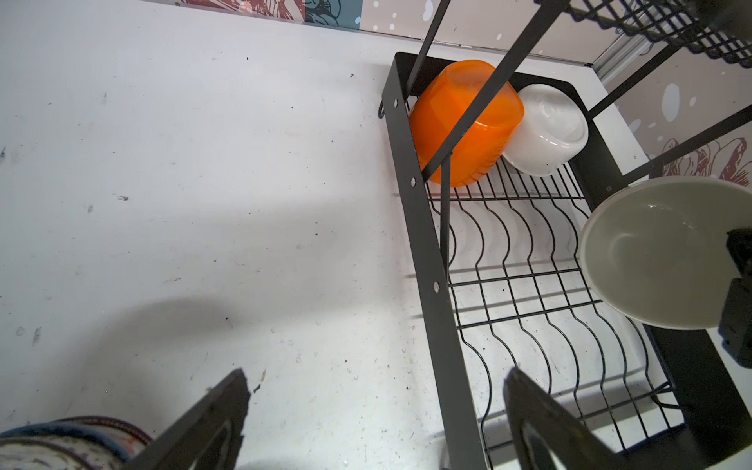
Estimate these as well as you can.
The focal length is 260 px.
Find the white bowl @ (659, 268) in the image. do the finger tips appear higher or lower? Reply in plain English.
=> In the image, the finger tips appear lower than the white bowl @ (659, 268).
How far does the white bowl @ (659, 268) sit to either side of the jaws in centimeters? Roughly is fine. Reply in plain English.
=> Around 26 cm right.
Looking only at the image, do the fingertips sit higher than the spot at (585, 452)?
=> Yes.
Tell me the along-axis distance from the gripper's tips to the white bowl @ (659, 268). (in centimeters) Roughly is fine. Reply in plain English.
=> Approx. 13 cm.
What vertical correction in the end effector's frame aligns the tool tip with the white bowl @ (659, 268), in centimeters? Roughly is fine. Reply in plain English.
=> Go 5 cm down.
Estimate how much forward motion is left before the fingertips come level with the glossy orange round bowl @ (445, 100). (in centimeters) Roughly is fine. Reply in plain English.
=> 22 cm in the pointing direction.
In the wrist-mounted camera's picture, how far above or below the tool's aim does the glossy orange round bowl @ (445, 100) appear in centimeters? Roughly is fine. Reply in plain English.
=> It's 8 cm up.
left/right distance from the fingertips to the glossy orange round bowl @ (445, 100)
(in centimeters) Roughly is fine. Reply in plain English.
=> 7 cm right, more or less.
